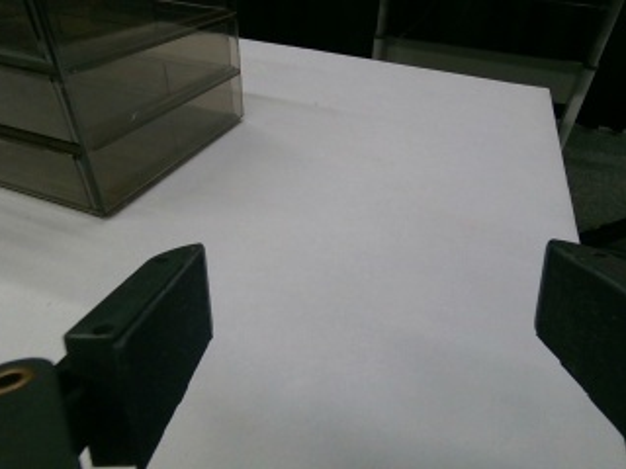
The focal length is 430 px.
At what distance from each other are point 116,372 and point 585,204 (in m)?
1.79

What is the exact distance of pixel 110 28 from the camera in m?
0.18

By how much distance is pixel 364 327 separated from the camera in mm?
161

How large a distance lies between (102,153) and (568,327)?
193mm

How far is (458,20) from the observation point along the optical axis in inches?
74.04

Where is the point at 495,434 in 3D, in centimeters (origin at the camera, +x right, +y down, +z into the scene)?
(5.7, 6.3, 12.9)

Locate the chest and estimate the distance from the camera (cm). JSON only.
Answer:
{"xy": [79, 96], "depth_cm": 17.8}

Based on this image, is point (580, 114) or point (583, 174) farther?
point (580, 114)

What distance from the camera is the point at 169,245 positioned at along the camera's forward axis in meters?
0.20

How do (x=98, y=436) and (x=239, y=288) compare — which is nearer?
(x=98, y=436)

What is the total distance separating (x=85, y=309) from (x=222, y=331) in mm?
54

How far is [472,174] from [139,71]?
19.2cm

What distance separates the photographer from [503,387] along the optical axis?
14.1 cm

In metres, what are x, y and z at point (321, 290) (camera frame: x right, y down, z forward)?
(0.004, 0.023, 0.176)

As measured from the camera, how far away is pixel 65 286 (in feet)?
0.57

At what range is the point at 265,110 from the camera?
1.070ft

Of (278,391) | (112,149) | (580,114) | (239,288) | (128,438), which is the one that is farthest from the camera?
(580,114)

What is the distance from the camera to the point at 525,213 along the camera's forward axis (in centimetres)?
22.5
